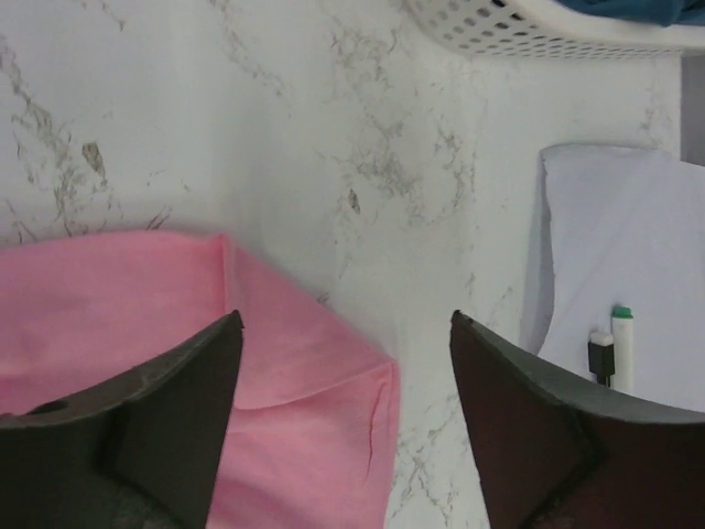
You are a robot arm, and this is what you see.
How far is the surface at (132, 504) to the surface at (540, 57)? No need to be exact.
310 millimetres.
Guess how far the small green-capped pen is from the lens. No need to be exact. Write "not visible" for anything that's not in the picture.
309 millimetres.
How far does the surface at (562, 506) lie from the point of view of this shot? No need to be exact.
72 millimetres.
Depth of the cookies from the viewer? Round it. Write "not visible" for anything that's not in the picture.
not visible
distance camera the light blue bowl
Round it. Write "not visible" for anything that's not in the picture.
not visible
